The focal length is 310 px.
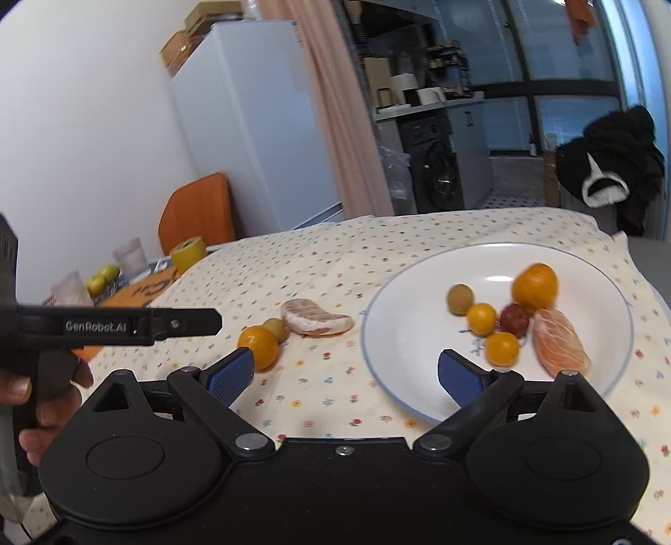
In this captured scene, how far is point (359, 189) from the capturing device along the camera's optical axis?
1292mm

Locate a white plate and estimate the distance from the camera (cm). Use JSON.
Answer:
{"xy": [390, 336], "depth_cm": 23.7}

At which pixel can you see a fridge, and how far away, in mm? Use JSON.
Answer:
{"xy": [252, 125], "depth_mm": 957}

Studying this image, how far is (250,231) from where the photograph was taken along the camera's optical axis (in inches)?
48.15

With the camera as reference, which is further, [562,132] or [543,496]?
[562,132]

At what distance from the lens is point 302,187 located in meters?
1.154

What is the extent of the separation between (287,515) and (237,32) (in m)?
1.259

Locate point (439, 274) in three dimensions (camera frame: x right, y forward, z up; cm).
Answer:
(8.9, 28.5, 0.3)

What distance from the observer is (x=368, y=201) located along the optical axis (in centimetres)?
131.9

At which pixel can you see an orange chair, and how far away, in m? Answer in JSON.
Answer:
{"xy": [197, 212], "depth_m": 1.195}

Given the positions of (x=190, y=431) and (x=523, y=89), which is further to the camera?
(x=523, y=89)

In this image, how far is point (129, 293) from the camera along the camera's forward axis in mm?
615

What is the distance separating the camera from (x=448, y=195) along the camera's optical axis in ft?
6.180

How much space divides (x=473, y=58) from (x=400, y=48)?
639mm

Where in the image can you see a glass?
(129, 255)

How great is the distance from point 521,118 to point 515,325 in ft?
8.746

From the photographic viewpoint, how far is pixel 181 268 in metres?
0.596

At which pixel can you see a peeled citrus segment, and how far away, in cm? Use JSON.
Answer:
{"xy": [560, 339], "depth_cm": 17.2}

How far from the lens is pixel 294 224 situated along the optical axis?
1.155 m

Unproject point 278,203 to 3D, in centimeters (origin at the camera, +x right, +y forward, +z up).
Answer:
(-23.8, 108.9, 26.8)

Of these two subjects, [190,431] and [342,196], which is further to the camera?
[342,196]

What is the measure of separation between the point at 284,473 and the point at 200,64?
132.5cm
